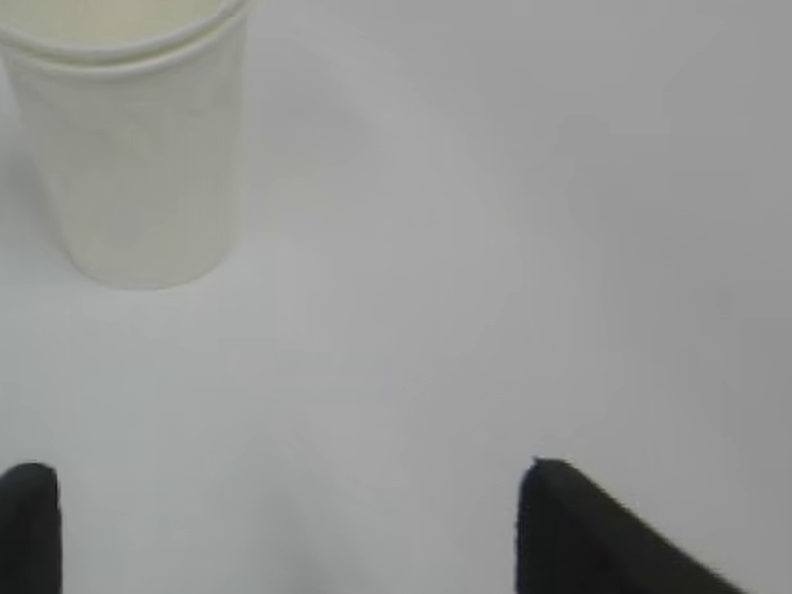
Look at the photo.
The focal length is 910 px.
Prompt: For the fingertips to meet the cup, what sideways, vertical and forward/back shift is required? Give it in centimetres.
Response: 3.6 to the left, 4.2 up, 11.1 forward

